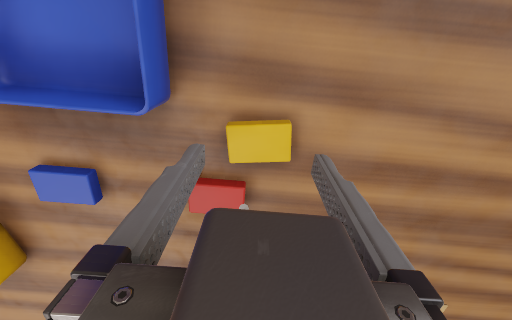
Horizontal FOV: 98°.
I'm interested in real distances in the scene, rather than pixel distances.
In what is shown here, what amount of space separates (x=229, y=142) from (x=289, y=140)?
0.052 metres

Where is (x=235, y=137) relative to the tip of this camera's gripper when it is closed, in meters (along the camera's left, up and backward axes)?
(0.020, 0.019, -0.023)

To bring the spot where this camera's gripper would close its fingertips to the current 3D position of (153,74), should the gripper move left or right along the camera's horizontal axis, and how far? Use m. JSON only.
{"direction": "left", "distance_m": 0.072}

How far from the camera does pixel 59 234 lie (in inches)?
10.36

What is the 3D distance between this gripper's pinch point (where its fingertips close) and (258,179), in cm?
6.1

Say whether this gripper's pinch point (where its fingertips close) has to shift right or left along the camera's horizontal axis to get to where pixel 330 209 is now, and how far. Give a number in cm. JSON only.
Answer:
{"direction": "right", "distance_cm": 3.9}

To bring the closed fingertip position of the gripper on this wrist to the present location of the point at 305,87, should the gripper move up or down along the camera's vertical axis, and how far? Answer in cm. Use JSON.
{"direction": "up", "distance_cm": 6.0}

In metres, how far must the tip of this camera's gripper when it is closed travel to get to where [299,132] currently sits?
0.057

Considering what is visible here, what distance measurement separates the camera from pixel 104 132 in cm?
20.6

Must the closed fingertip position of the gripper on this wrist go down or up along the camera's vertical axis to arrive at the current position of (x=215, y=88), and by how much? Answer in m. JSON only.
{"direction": "up", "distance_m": 0.059}

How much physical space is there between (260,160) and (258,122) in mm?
34

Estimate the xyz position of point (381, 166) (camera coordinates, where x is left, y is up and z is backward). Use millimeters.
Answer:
(-122, -6, -218)

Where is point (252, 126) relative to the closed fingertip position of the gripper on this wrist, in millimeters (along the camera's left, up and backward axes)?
(5, 27, -19)

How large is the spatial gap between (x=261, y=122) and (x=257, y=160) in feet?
0.112

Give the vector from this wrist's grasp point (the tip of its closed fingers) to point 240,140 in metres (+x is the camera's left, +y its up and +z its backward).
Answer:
(0.016, 0.016, -0.024)

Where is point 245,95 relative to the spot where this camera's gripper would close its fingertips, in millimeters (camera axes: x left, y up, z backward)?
(11, 54, -21)

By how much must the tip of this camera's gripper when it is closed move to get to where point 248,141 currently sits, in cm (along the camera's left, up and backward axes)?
(0.9, 1.5, -2.4)

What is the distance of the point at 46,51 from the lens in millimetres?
174

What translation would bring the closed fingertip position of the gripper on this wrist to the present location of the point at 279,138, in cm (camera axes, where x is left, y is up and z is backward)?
(-1.8, 1.8, -2.3)

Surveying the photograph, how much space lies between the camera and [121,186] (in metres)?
0.232
